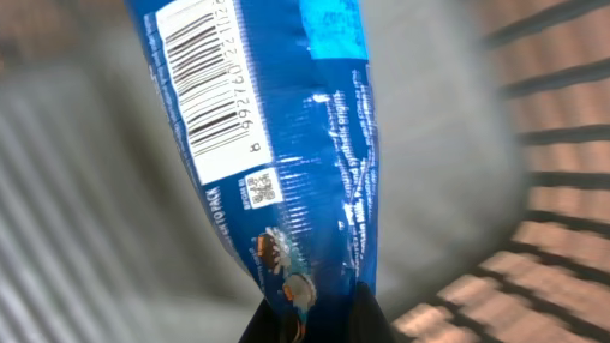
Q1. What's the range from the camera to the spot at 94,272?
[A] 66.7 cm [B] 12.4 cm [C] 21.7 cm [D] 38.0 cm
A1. C

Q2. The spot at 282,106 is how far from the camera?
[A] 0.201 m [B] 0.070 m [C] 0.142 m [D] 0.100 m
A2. B

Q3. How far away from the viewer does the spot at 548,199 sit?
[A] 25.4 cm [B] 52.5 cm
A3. A

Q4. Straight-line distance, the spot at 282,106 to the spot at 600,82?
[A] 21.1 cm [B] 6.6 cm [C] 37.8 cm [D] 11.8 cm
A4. A

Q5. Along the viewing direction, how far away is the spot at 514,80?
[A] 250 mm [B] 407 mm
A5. A

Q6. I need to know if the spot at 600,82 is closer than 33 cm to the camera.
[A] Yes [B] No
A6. A

